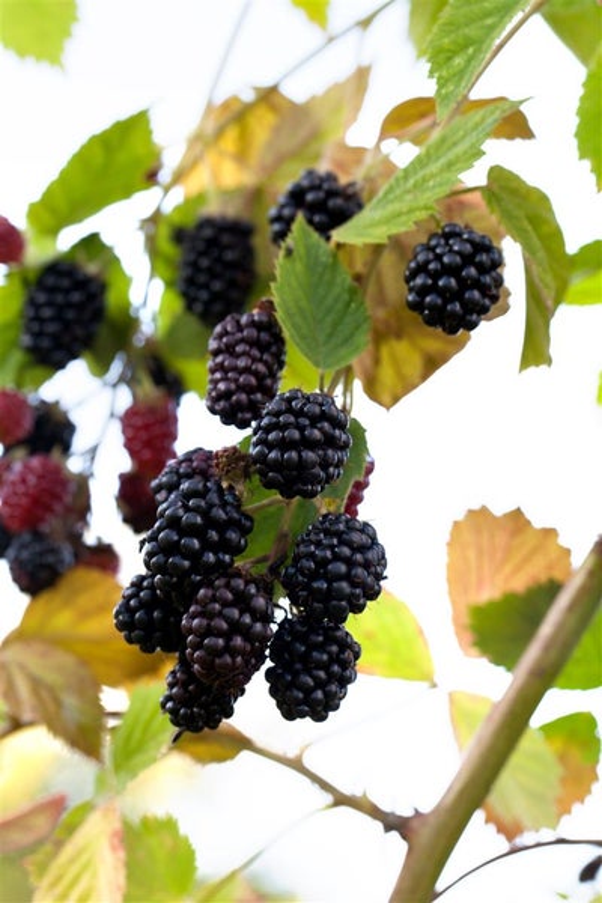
Say the depth of the ripe black blackberry located at (194,538). I need it in millimetres. Number only.
351
Say the depth of the blackberry located at (244,364). I need it in millimetres. Number only.
380
Say the depth of the surface at (69,620). I need it in millimetres. Number only.
500
Say the depth of the green leaf located at (536,255). I need it in millimetres. Number only.
397
Say the depth of the surface at (273,637). I need it in millimetres. Number only.
359
Say the depth of the autumn-colored leaf located at (85,625). I need it in millimetres. Number only.
498
Camera-to-surface at (74,539) range? I need it in millimetres. Number only.
541
What's the distance to the surface at (169,395) from the camera position? I need it in millimetres. Number only.
541
